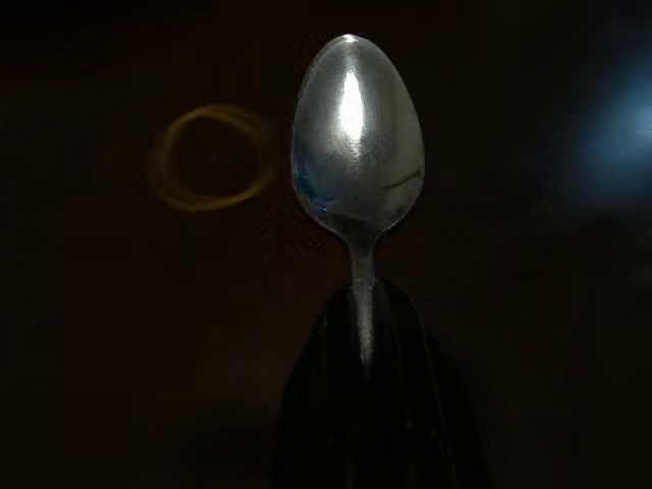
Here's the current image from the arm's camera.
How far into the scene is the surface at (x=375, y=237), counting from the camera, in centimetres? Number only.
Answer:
11.4
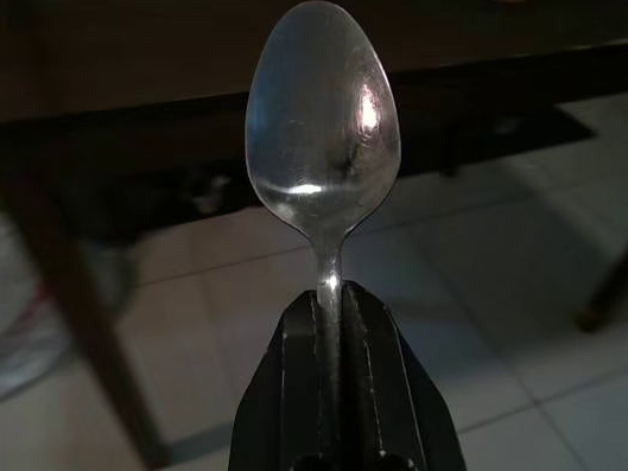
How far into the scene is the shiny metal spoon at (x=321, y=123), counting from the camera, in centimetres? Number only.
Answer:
12.2
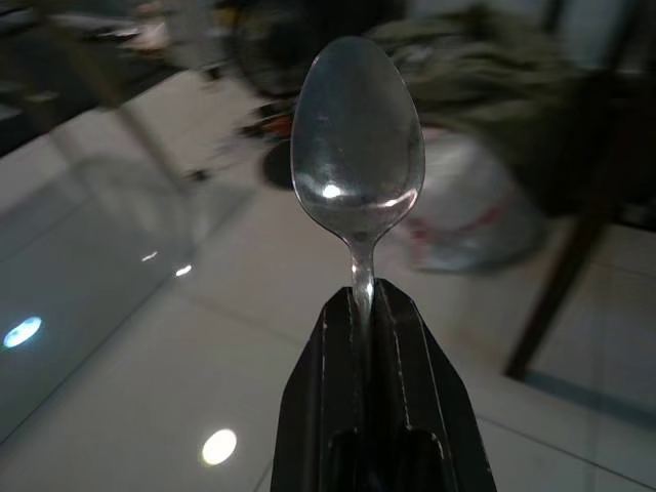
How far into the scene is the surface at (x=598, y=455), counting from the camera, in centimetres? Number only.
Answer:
82.8
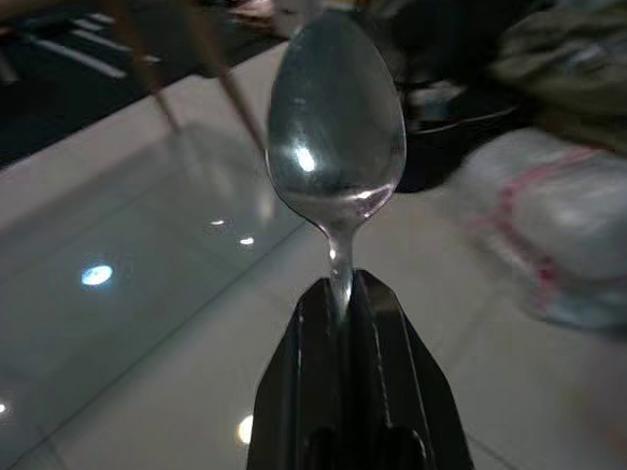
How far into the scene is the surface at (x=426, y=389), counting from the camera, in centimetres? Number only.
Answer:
7.1
